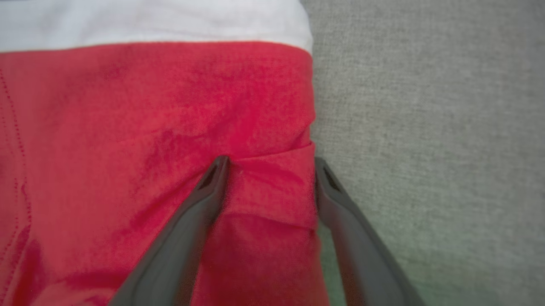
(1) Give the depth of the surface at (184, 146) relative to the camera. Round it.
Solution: about 4 inches
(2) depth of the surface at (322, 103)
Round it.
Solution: about 4 inches
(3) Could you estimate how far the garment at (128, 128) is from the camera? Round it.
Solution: about 4 inches
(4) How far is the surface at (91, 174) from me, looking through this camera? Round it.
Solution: about 4 inches
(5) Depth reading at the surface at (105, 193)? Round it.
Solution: about 4 inches
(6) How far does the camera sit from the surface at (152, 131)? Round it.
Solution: about 4 inches
